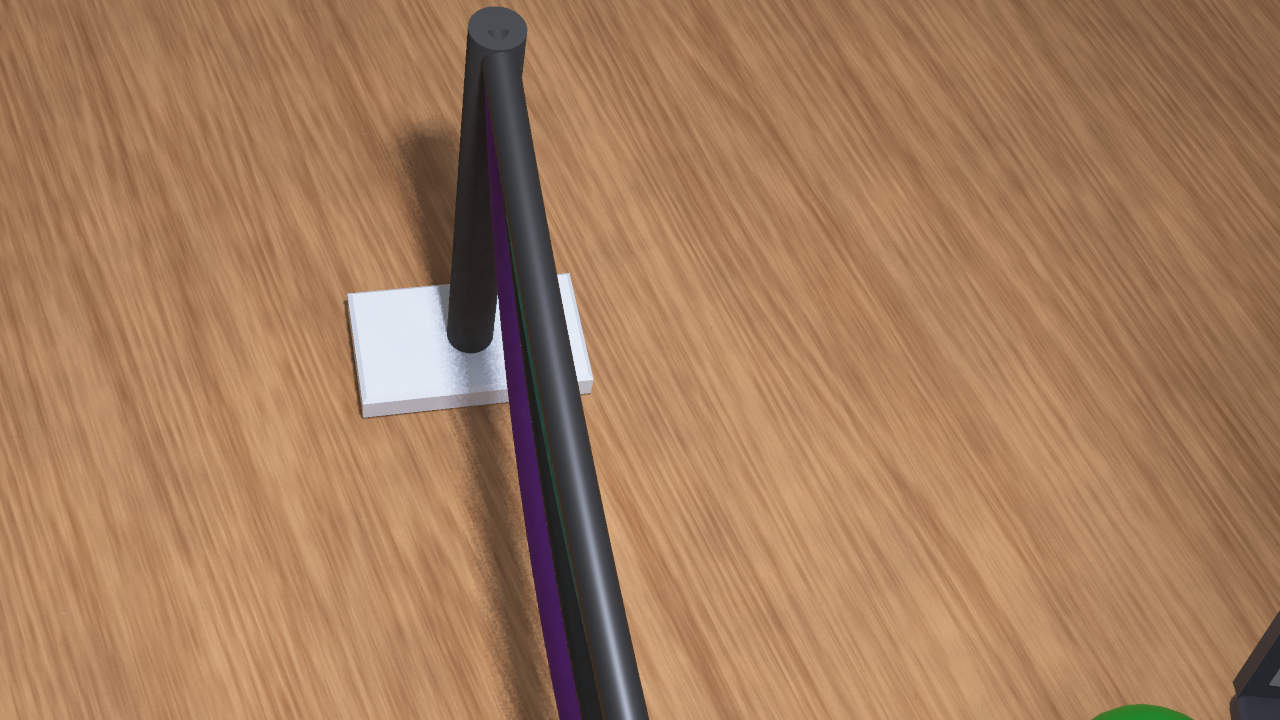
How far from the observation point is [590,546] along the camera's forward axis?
48.0 centimetres

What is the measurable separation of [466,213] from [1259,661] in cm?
36.2

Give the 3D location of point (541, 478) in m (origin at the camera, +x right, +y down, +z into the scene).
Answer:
(-0.032, 0.039, 0.541)

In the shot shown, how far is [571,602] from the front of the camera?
1.725 ft

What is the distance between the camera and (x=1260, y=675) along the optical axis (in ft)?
2.171

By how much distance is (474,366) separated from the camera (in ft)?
2.306

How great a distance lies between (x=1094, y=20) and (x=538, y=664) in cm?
48.4

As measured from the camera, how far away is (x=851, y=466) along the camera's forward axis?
719 millimetres

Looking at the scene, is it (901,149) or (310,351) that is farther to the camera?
(901,149)

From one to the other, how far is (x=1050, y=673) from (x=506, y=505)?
23.6cm

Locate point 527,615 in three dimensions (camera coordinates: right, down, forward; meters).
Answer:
(-0.045, 0.103, 0.661)

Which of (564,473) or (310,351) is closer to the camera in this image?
(564,473)

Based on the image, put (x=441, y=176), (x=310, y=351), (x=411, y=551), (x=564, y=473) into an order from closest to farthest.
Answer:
(x=564, y=473) → (x=411, y=551) → (x=310, y=351) → (x=441, y=176)

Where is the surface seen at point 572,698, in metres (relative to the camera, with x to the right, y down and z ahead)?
(-0.022, 0.113, 0.546)

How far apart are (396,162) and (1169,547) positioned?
393 millimetres

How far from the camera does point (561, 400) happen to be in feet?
1.647

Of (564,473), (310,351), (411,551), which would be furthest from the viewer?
(310,351)

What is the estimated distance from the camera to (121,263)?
724 millimetres

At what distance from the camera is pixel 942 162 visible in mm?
822

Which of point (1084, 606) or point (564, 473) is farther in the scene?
point (1084, 606)

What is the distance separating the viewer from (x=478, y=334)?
69.5 centimetres

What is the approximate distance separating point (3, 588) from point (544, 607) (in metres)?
0.227
